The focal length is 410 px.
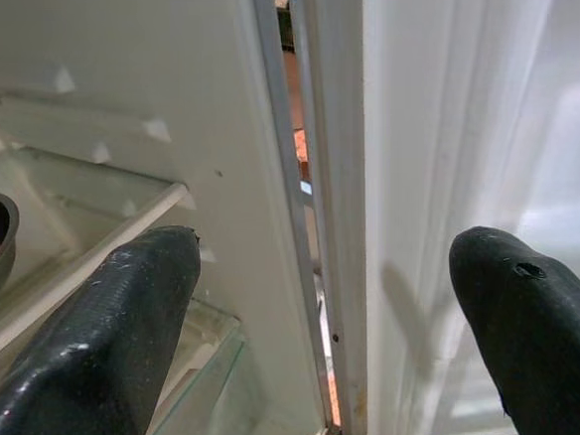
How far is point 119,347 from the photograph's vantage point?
62 millimetres

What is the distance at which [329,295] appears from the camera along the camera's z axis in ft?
1.131

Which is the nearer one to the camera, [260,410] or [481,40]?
[481,40]

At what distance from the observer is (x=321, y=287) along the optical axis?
349 mm

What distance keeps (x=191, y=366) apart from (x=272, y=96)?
0.278m

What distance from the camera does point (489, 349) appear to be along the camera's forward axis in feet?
0.276

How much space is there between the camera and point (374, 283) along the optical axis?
307 mm

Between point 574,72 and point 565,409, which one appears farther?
point 574,72

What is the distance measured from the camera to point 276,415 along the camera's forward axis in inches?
22.07

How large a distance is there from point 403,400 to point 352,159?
0.317 meters

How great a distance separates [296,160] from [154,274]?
0.197 m

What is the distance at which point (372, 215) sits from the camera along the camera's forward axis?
0.261 metres

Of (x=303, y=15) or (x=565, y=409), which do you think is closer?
(x=565, y=409)

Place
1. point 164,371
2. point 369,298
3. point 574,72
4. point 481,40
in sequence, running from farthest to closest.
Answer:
point 369,298
point 574,72
point 481,40
point 164,371

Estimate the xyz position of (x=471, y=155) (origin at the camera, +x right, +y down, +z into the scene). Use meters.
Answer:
(0.095, -0.033, 0.210)

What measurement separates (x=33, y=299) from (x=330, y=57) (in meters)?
0.242

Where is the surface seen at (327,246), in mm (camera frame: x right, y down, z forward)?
(28, 22, 304)

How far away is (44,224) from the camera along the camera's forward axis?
49.2 cm

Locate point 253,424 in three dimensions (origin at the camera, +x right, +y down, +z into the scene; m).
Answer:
(-0.050, 0.289, 0.559)

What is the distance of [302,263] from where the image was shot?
334mm

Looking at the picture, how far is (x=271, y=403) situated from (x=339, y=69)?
486 millimetres

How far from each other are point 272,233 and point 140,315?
0.250 meters

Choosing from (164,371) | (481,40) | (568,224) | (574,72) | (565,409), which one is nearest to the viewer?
(565,409)
